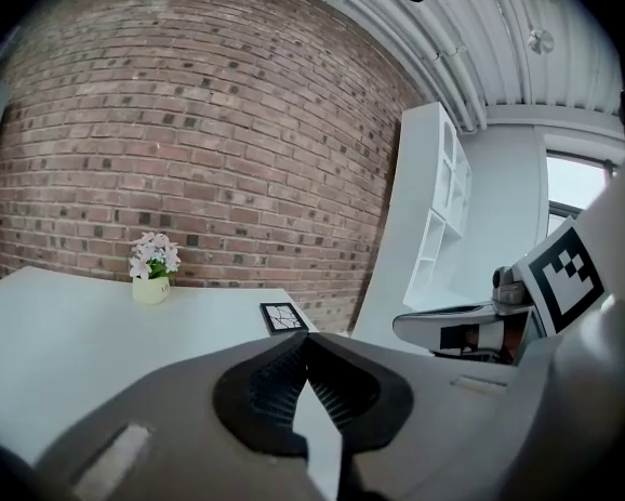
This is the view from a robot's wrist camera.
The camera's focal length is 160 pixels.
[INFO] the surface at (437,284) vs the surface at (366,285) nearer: the surface at (366,285)
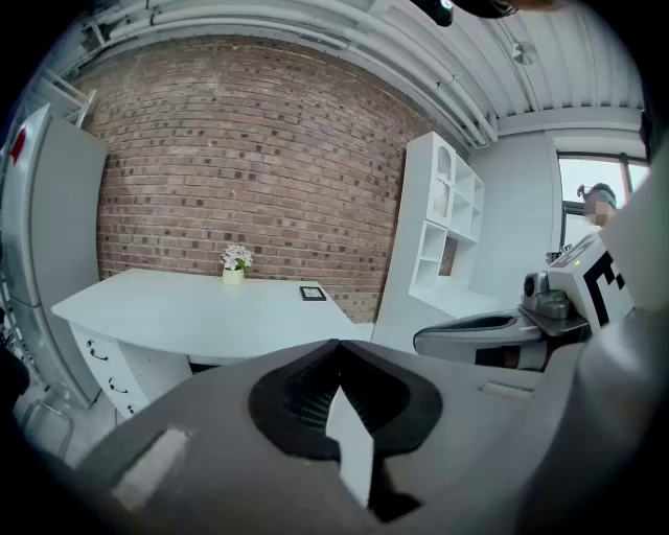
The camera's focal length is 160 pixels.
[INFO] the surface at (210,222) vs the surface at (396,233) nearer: the surface at (210,222)
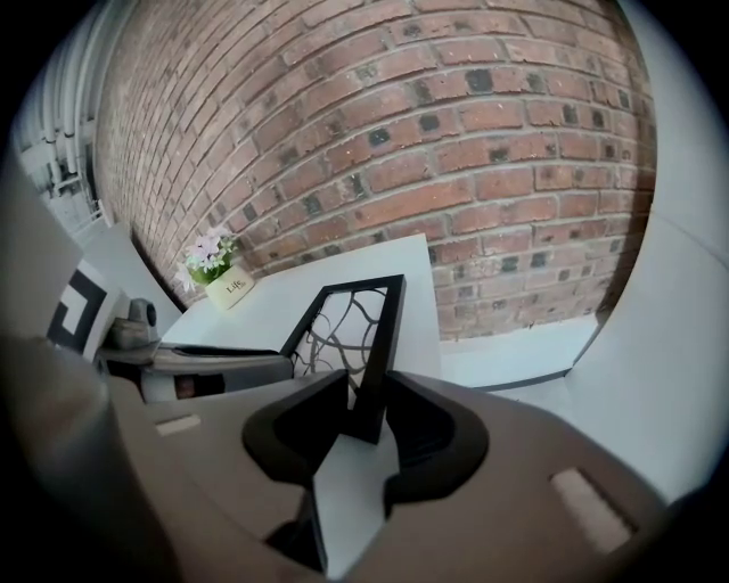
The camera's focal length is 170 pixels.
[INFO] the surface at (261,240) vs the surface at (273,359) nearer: the surface at (273,359)
